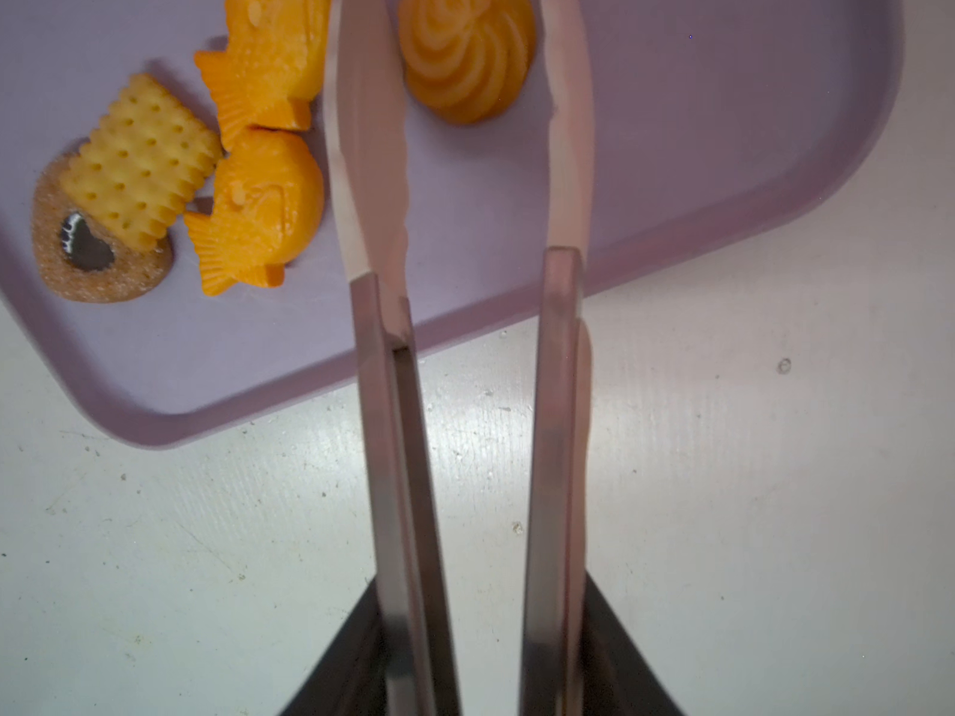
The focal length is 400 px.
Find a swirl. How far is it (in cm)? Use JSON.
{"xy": [466, 54], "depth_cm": 12.0}
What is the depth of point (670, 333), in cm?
15.5
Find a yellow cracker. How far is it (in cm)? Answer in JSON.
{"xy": [139, 161], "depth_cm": 14.3}
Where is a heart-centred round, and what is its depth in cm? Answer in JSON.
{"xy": [90, 263], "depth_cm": 16.0}
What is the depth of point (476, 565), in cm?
19.9
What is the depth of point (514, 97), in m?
0.132
